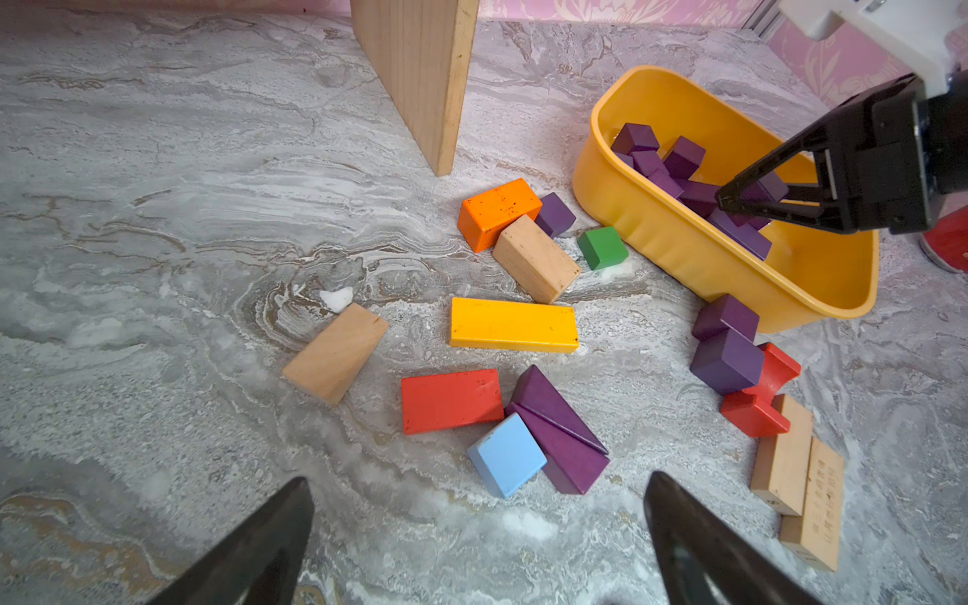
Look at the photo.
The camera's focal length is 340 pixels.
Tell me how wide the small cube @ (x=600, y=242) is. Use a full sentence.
Edge to edge, the small cube @ (x=600, y=242) spans 1.3 in.
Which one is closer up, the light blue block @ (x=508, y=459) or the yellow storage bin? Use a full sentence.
Comparing the light blue block @ (x=508, y=459) and the yellow storage bin, the smaller distance from the camera belongs to the light blue block.
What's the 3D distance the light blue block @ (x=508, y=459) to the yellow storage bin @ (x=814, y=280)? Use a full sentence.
In the real scene, the light blue block @ (x=508, y=459) and the yellow storage bin @ (x=814, y=280) are separated by 12.5 in, point to point.
